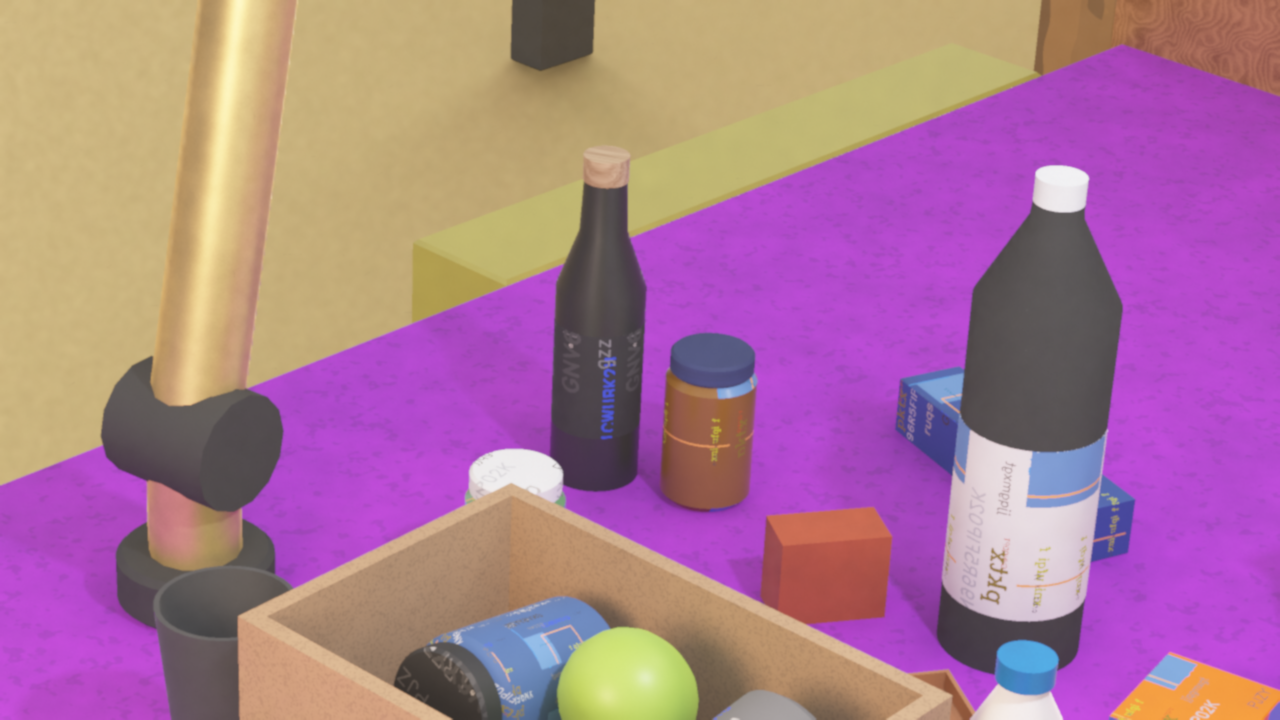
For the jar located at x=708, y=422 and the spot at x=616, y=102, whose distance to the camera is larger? spot at x=616, y=102
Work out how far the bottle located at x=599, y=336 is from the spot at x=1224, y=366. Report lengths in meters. 0.53
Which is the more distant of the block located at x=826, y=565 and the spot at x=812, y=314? spot at x=812, y=314
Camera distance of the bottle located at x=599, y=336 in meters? 1.92
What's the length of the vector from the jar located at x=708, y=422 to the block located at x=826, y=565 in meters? 0.15
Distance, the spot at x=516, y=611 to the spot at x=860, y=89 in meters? 1.77
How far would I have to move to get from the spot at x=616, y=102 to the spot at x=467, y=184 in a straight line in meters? 0.44
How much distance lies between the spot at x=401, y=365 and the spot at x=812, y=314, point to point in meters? 0.32
